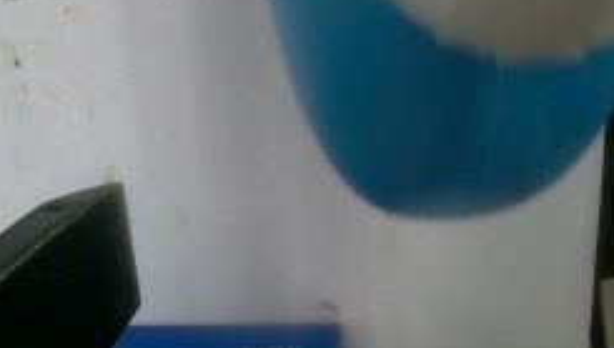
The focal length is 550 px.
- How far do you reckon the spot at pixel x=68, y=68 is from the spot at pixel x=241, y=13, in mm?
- The spot at pixel x=68, y=68 and the spot at pixel x=241, y=13 sit about 93 mm from each other.
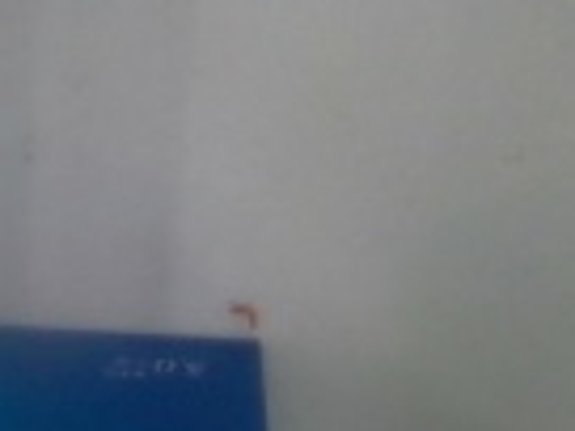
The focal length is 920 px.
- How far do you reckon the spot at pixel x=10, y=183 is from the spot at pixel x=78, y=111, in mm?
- The spot at pixel x=10, y=183 and the spot at pixel x=78, y=111 sit about 35 mm from each other.
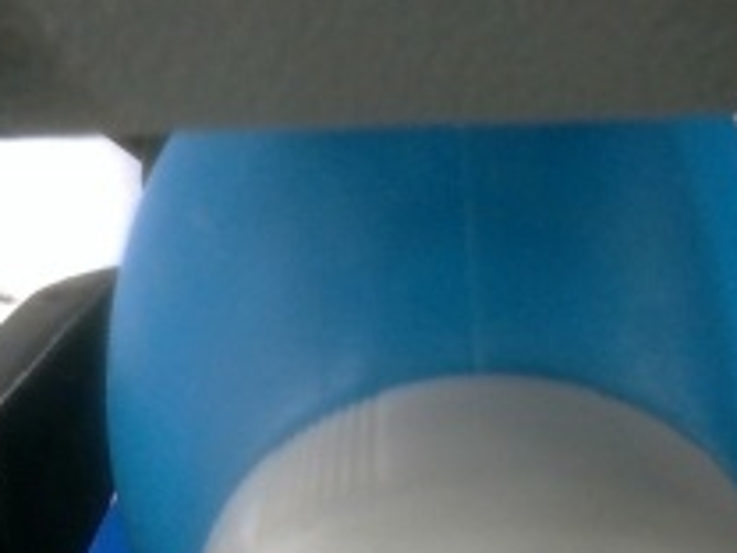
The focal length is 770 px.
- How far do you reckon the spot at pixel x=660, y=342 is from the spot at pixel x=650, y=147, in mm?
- The spot at pixel x=660, y=342 and the spot at pixel x=650, y=147 sit about 17 mm from each other.
